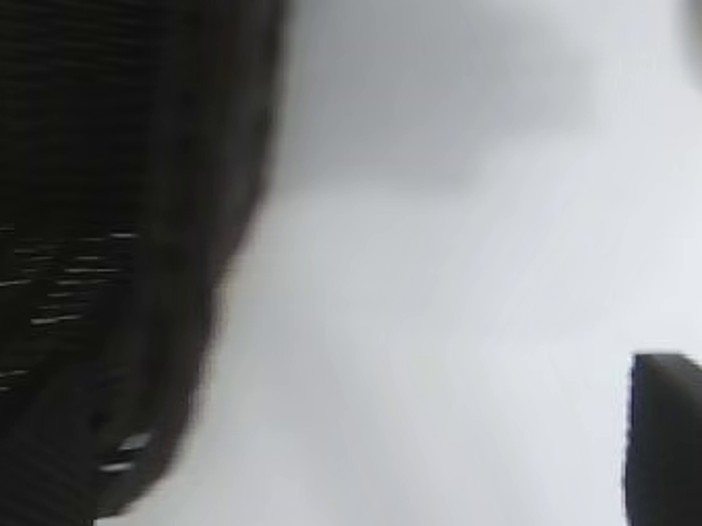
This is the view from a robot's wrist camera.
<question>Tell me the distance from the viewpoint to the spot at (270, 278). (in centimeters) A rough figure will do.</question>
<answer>around 31 cm</answer>
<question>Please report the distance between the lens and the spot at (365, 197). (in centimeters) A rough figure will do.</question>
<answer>around 30 cm</answer>
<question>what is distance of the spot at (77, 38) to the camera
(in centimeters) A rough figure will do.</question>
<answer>around 32 cm</answer>
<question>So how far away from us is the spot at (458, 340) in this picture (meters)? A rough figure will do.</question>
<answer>around 0.30 m</answer>
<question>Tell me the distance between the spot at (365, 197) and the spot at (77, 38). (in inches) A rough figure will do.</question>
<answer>around 4 in</answer>
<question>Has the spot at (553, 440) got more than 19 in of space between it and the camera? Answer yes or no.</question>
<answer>no</answer>
